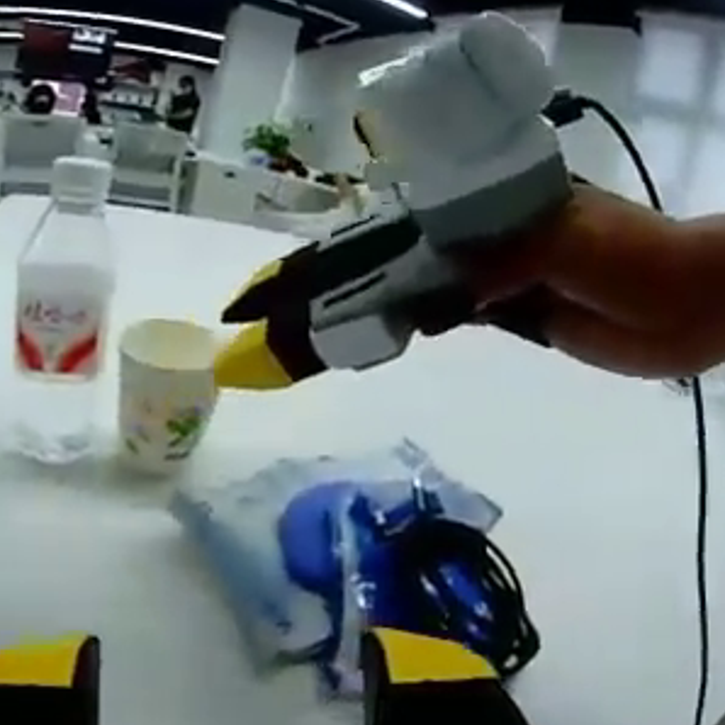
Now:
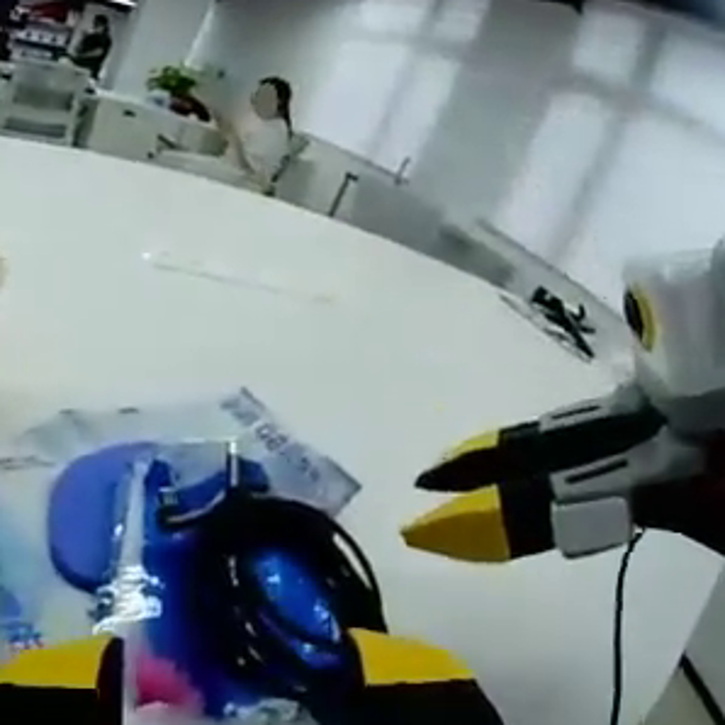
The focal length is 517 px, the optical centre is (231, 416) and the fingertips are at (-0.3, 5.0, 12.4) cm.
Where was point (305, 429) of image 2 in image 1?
[452, 470]
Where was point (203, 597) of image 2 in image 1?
[401, 595]
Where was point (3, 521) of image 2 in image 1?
[252, 545]
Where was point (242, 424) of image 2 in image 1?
[409, 468]
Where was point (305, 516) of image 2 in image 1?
[467, 534]
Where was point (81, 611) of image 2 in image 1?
[320, 610]
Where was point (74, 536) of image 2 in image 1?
[305, 553]
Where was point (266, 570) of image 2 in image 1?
[444, 574]
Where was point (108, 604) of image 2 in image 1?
[340, 603]
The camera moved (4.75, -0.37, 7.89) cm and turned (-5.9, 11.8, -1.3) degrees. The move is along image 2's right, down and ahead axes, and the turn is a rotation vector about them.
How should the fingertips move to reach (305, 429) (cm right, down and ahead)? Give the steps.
Match in image 1: (452, 470)
Lens distortion: too large to triangulate
Depth ≈ 36.7 cm
Right of the camera = (x - centre x) × depth / focal length = (305 - 231) × 36.7 / 517 = 5.3 cm
Down from the camera = (y - centre y) × depth / focal length = (429 - 416) × 36.7 / 517 = 0.9 cm
Offset = (right, down, depth) - fingertips = (5.3, 0.9, 36.7) - (-0.3, 5.0, 12.4) = (5.6, -4.1, 24.3) cm
Is that point where the fingertips would close? no
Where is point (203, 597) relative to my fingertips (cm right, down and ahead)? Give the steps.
Match in image 1: (401, 595)
Lens distortion: too large to triangulate
Depth ≈ 18.6 cm
Right of the camera ≈ -1.1 cm
Down from the camera ≈ 6.8 cm
Offset = (right, down, depth) - fingertips = (-1.1, 6.8, 18.6) - (-0.3, 5.0, 12.4) = (-0.8, 1.8, 6.2) cm
Is that point where the fingertips would close? no
